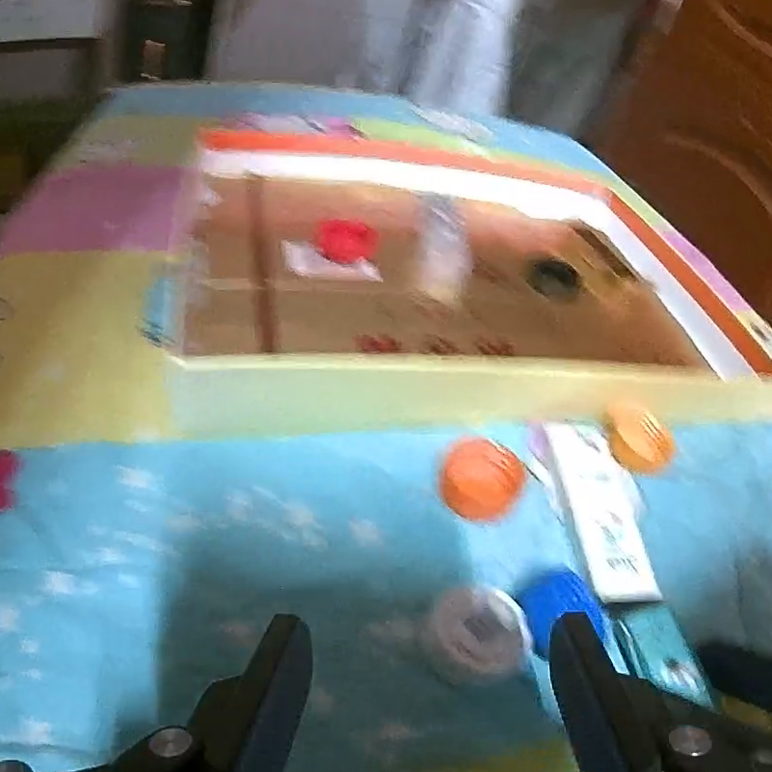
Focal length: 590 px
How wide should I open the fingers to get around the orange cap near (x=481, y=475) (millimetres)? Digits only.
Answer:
29
